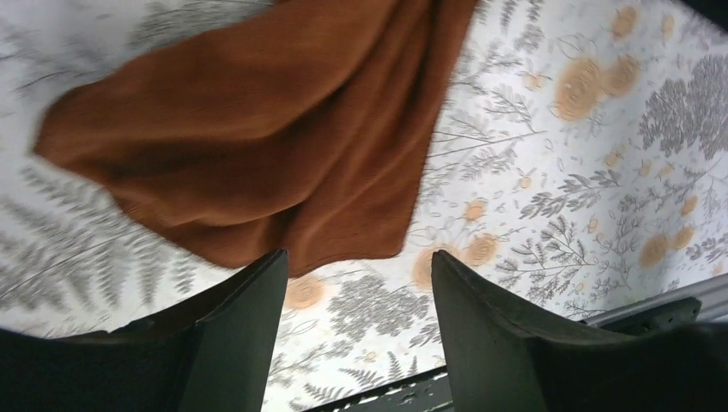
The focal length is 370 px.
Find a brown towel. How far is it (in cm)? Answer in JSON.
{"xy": [249, 137], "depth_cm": 19.5}
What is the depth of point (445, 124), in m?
0.251
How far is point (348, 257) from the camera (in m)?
0.259
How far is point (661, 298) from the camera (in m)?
0.421
